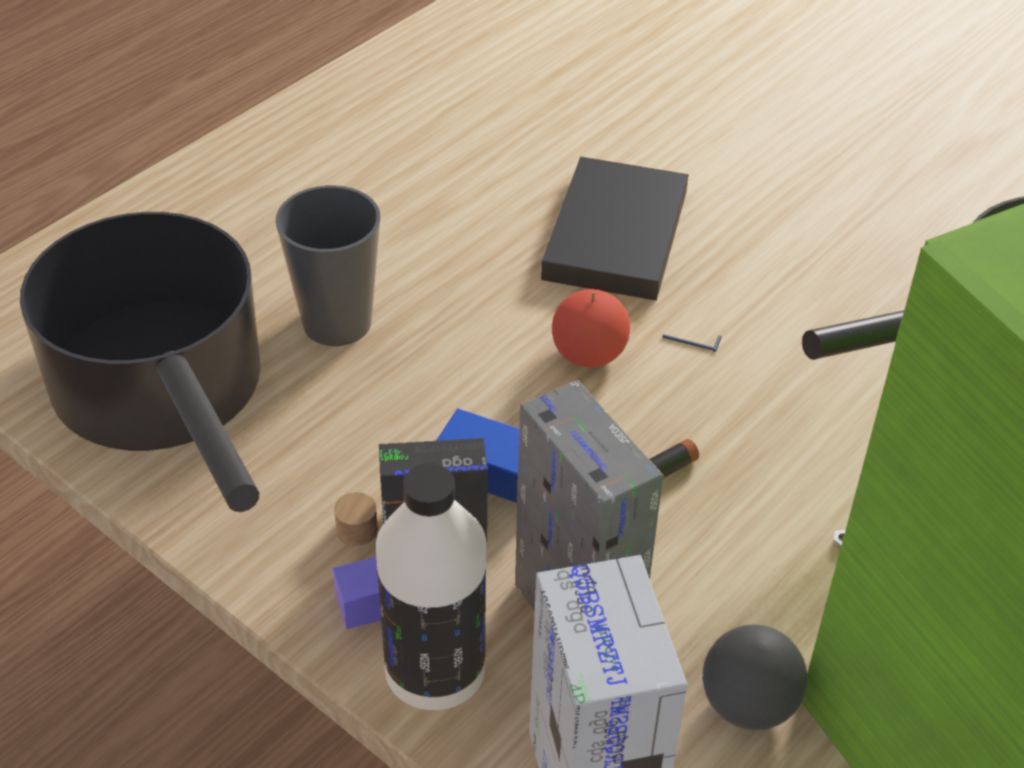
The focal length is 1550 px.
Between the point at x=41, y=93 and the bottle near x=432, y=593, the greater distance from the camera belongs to the point at x=41, y=93.
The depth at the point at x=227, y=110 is 278 cm.
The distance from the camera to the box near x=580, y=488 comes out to 92 cm.
